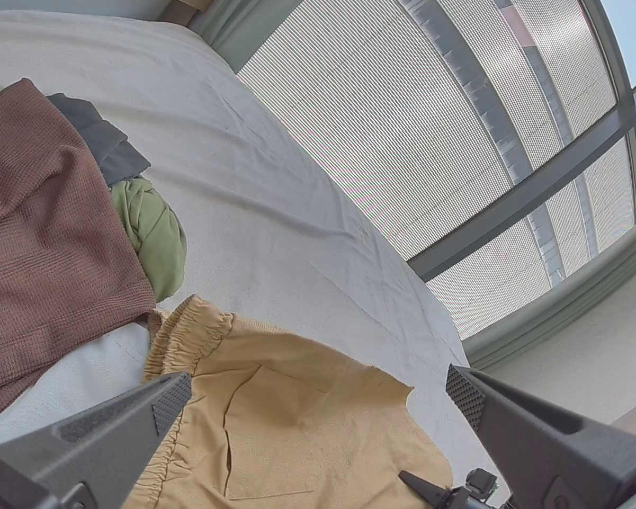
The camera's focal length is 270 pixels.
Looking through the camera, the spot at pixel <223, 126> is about 55.7 centimeters away.
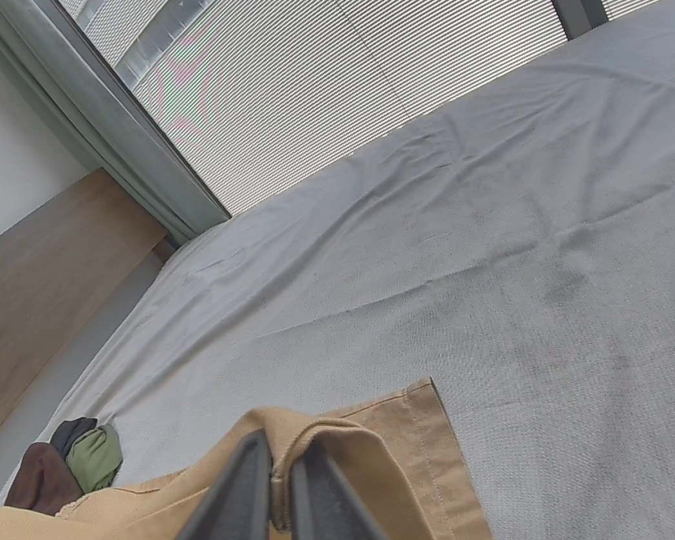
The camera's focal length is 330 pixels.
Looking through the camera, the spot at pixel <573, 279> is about 25.6 centimeters away.
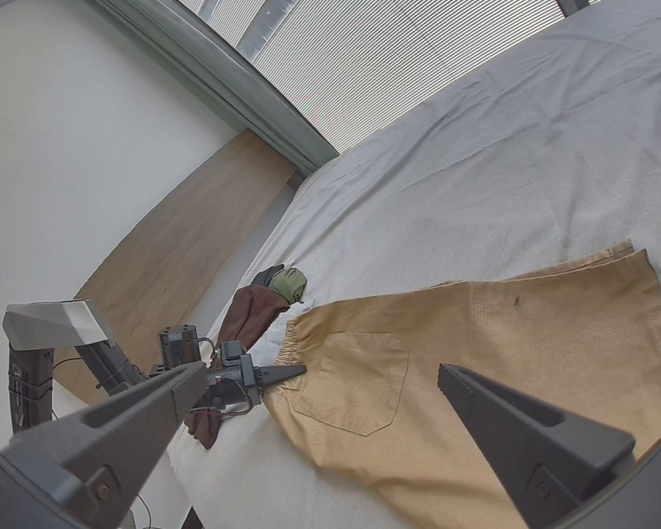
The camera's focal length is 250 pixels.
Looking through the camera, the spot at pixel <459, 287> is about 24.3 centimeters away.
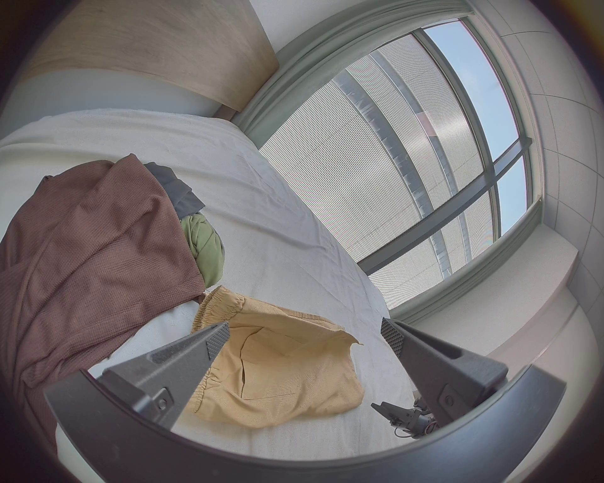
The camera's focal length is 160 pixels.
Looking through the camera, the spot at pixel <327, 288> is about 60.9 centimeters away.
